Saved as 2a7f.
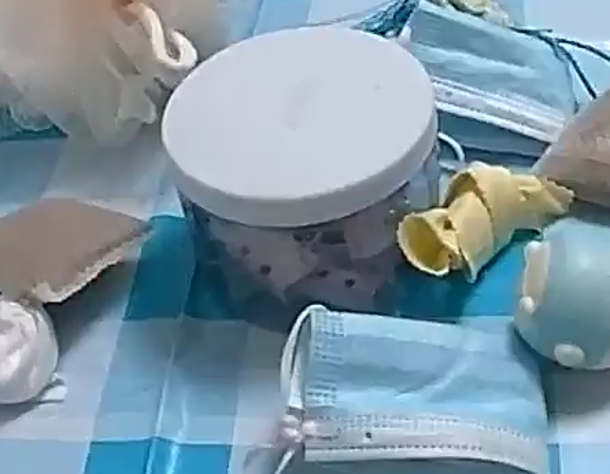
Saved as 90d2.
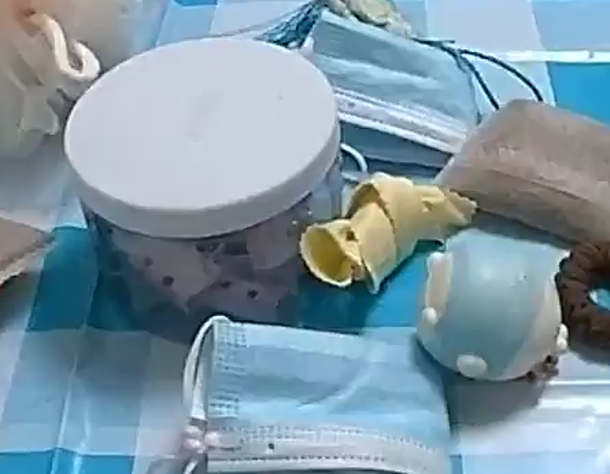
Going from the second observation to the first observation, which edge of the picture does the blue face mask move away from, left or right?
left
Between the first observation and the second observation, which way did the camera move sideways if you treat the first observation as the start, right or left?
right
